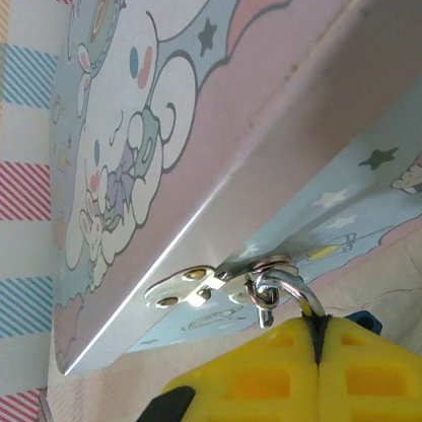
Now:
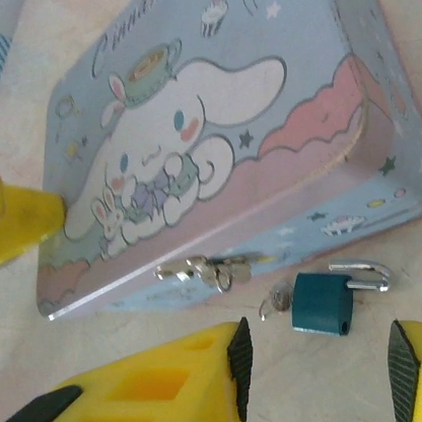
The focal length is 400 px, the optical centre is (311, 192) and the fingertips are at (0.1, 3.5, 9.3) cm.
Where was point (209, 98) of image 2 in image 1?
[158, 5]
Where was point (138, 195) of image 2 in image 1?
[110, 190]
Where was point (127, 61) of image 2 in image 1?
[87, 19]
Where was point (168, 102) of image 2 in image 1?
[123, 43]
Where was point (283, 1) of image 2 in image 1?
out of view
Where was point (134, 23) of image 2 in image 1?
out of view
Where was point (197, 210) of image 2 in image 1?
[163, 190]
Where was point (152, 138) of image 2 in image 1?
[115, 104]
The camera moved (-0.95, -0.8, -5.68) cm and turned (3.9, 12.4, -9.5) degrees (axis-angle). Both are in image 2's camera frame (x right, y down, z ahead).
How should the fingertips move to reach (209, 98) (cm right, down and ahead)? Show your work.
Same point in image 1: (158, 5)
Lens distortion: small
With the camera's turn undone = (158, 5) rotated by (-3.9, -12.4, 9.5) degrees = (91, -12)
Shift in x = 91 - 209 = -118 px
Pixels from centre = 91 - 311 = -220 px
Depth = (focal length · move right - pixels from centre · move ahead) / shift = (400 · (-0.95) - (-220) · (-5.68)) / (-118) = (-380 - 1249.6) / (-118) = -1629.6 / (-118) = 13.8 cm
Right of the camera = (x - centre x) · depth / focal length = (209 - 311) · 13.8 / 400 = -3.5 cm
Down from the camera = (y - centre y) · depth / focal length = (98 - 192) · 13.8 / 400 = -3.2 cm
From the fingertips = (right, down, depth) - fingertips = (-3.5, -3.2, 13.8) - (0.1, 3.5, 9.3) = (-3.6, -6.7, 4.5) cm
If I closed now, would that point be between the fingertips? no
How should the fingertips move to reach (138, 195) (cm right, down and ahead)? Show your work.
Same point in image 1: (110, 190)
Lens distortion: small
With the camera's turn undone = (110, 190) rotated by (-3.9, -12.4, 9.5) degrees = (-12, 173)
Shift in x = -12 - 138 = -150 px
Pixels from centre = -12 - 311 = -323 px
Depth = (focal length · move right - pixels from centre · move ahead) / shift = (400 · (-0.95) - (-323) · (-5.68)) / (-150) = (-380 - 1834.64) / (-150) = -2214.64 / (-150) = 14.8 cm
Right of the camera = (x - centre x) · depth / focal length = (138 - 311) · 14.8 / 400 = -6.4 cm
Down from the camera = (y - centre y) · depth / focal length = (195 - 192) · 14.8 / 400 = 0.1 cm
From the fingertips = (right, down, depth) - fingertips = (-6.4, 0.1, 14.8) - (0.1, 3.5, 9.3) = (-6.5, -3.4, 5.5) cm
If I closed now, would that point be between the fingertips? no
